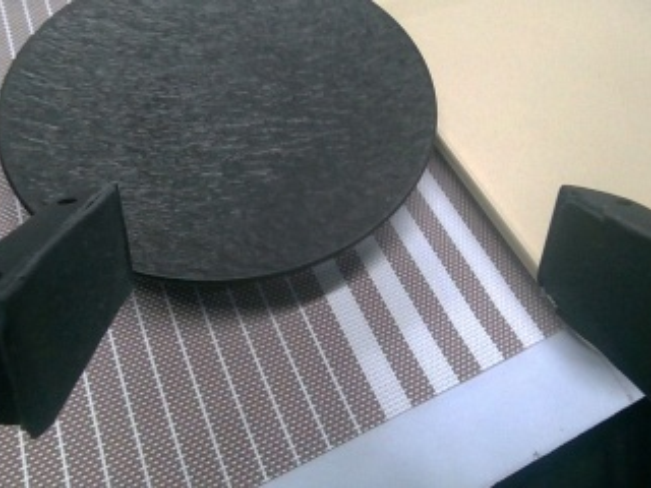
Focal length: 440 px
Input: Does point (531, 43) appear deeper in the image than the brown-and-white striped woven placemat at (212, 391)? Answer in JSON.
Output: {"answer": true}
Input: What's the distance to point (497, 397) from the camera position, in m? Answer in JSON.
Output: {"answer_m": 0.181}
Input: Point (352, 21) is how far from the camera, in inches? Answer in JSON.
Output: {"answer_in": 9.9}
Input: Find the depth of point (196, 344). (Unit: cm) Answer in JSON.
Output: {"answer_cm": 17.7}
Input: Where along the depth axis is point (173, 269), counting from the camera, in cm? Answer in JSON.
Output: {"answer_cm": 16.9}
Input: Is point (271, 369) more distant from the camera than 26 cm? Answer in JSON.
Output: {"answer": false}
